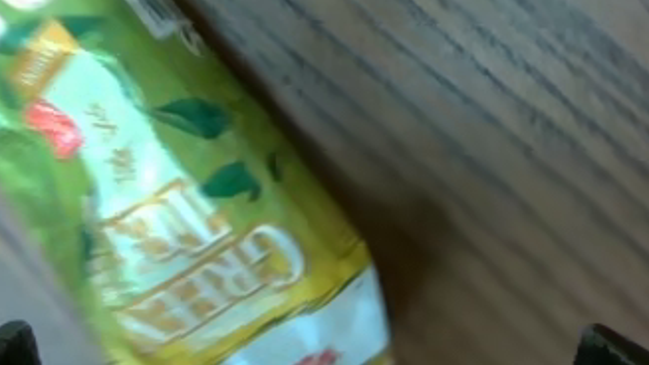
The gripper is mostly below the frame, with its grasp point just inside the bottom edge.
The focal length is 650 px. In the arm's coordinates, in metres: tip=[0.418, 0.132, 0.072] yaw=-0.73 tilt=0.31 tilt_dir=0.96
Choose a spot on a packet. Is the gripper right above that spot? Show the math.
Packet: at (199, 243)
Spot straight below the gripper: (309, 271)
Offset right in the image ≈ -0.022 m
Offset up in the image ≈ 0.007 m
Image right, in the arm's axes = (cos(yaw), sin(yaw)) = (cos(-0.73), sin(-0.73)) = (0.745, -0.667)
Image up, in the arm's axes = (-sin(yaw), cos(yaw)) = (0.667, 0.745)
Move = offset right × image right + offset up × image up = -0.022 × (0.745, -0.667) + 0.007 × (0.667, 0.745) = (-0.012, 0.020) m
Target = tip + move = (0.418, 0.132) + (-0.012, 0.020) = (0.406, 0.152) m
Length of the move = √((-0.012)² + 0.020²) = 0.023 m
Lined up (within 0.02 m)? 0.023 ≥ 0.02, so no
